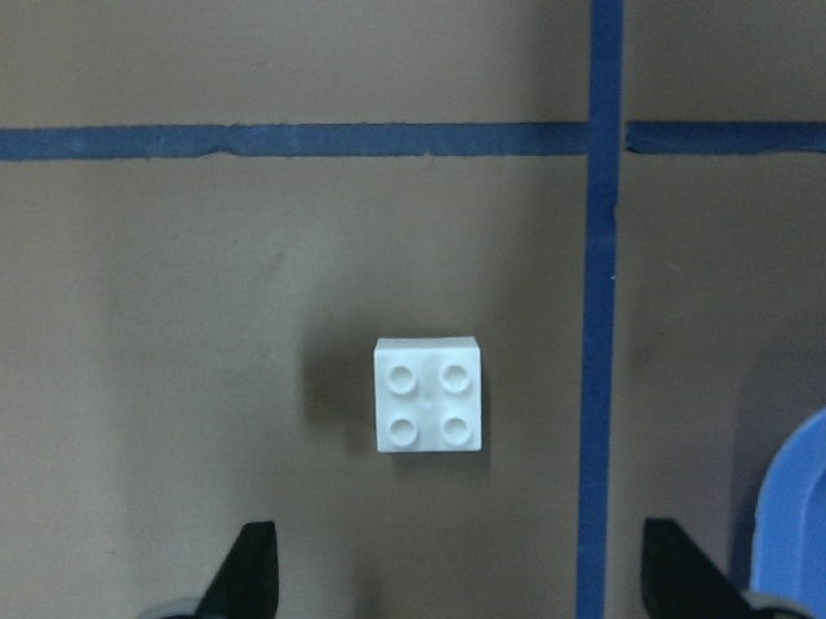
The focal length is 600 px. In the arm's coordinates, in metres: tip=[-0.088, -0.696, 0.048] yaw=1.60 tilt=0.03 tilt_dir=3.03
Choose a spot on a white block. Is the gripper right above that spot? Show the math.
White block: pixel (429, 377)
Going straight down, the gripper lands at: (453, 473)
Gap right in the picture ≈ -0.008 m
Gap up in the picture ≈ 0.037 m
Picture right, in the arm's axes = (cos(yaw), sin(yaw)) = (cos(1.60), sin(1.60)) = (-0.029, 1.000)
Picture up, in the arm's axes = (-sin(yaw), cos(yaw)) = (-1.000, -0.029)
Move = gap right · picture right + gap up · picture up = -0.008 · (-0.029, 1.000) + 0.037 · (-1.000, -0.029) = (-0.037, -0.009) m
New position = tip + move = (-0.088, -0.696) + (-0.037, -0.009) = (-0.125, -0.705) m
Distance to move = √((-0.037)² + (-0.009)²) = 0.038 m
Lined up (within 0.02 m)? 0.038 ≥ 0.02, so no
